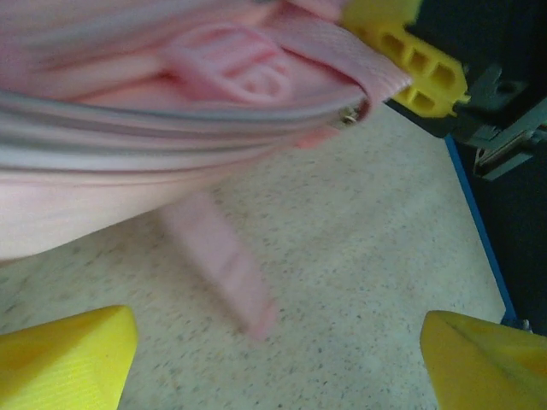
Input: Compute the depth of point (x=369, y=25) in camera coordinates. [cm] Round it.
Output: roughly 13 centimeters
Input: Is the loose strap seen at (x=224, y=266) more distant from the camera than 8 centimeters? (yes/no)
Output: yes
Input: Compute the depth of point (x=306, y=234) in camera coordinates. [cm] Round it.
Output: roughly 25 centimeters
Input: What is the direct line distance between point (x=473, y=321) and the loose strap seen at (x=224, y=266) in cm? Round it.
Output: roughly 14 centimeters
